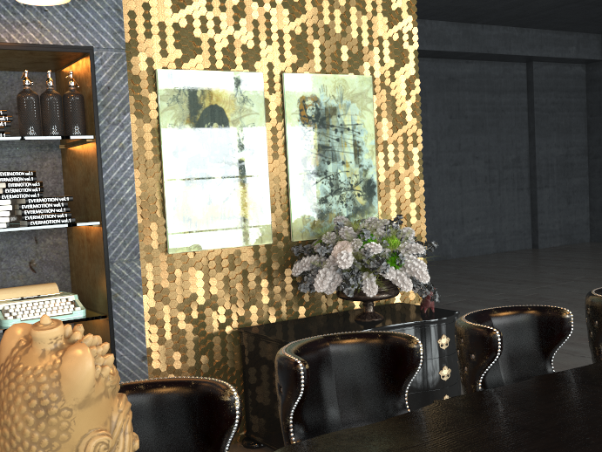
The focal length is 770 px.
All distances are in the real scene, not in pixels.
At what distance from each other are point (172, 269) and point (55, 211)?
0.85 metres

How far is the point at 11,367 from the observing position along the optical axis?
0.98m

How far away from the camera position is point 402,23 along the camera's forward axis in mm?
5485

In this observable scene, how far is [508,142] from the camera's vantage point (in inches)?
622

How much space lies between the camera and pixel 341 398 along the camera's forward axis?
2.49m

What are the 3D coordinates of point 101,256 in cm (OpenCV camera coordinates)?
(-105, 16, 404)

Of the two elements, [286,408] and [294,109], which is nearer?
[286,408]

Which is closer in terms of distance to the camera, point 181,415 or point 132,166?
point 181,415

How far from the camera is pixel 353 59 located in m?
5.26

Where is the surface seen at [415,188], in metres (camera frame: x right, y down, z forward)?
(0.82, -0.27, 5.57)

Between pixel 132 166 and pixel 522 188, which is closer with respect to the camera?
pixel 132 166

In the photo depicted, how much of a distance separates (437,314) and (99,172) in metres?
2.27

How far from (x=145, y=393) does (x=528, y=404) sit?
1.10 meters

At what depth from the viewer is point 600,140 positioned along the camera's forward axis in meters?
16.6

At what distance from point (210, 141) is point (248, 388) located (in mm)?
1522

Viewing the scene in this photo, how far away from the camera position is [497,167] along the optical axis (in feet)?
51.4

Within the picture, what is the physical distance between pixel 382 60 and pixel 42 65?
7.60 feet

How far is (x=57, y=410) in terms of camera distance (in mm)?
946

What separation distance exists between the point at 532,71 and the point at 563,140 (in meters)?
1.65

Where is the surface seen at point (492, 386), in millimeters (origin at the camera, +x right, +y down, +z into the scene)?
(673, 566, 2725)

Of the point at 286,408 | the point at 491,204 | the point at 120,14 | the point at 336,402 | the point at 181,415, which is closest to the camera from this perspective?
the point at 181,415

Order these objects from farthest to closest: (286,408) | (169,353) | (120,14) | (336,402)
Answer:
1. (169,353)
2. (120,14)
3. (336,402)
4. (286,408)

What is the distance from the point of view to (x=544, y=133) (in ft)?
53.0
